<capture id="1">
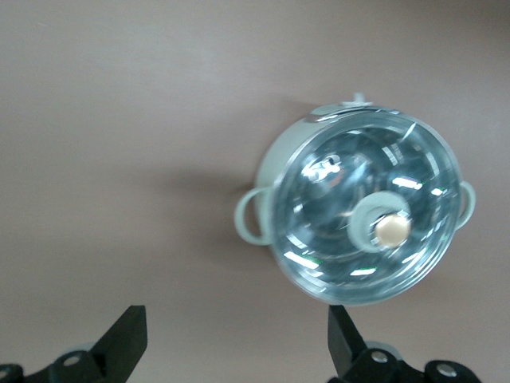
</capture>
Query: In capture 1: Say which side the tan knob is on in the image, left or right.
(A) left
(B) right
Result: B
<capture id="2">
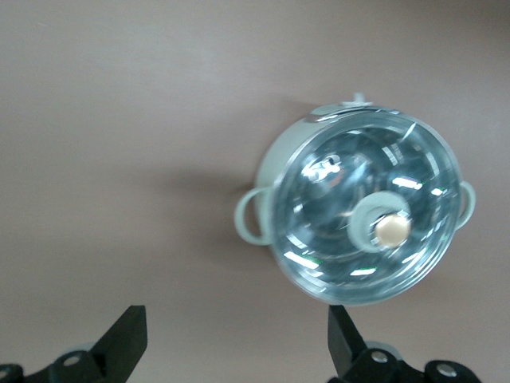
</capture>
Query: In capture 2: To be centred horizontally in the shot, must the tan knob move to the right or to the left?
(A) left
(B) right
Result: A
